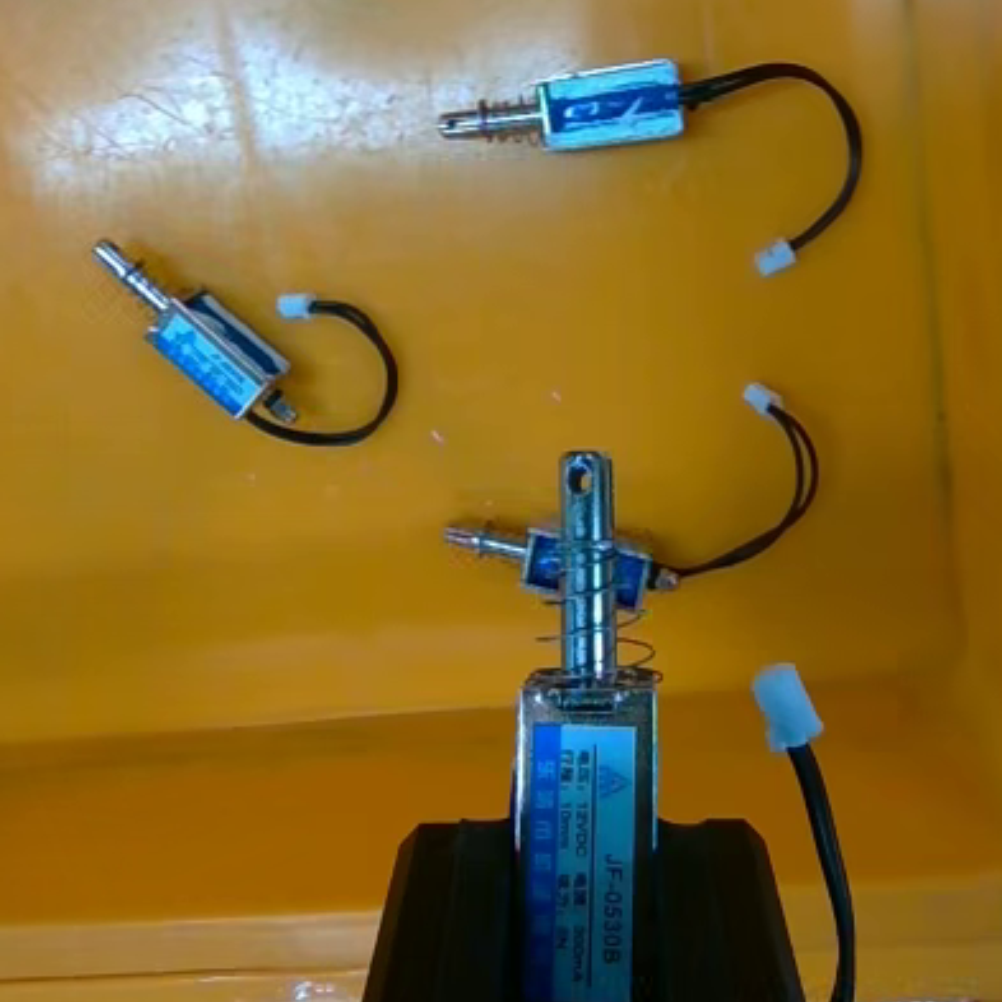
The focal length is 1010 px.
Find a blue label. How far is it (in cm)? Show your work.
Pixel: (580, 799)
Edges: (525, 866), (632, 868)
Size in the image = sqrt((632 - 525)^2 + (868 - 866)^2) = 107 px
Actual size ≈ 1.0 cm
Distance = focal length * actual size / size in the image = 1010 * 1.0 / 107 = 9.4 cm
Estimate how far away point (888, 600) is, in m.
0.249
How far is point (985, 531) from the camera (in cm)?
22.5
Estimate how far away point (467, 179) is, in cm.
23.3
